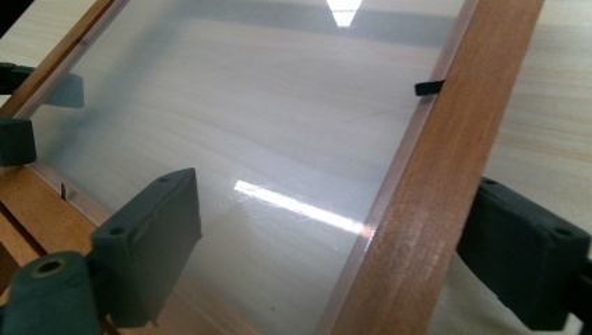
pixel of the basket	No basket in view
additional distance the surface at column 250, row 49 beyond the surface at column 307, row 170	5 centimeters
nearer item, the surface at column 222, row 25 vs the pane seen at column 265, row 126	The pane seen at column 265, row 126
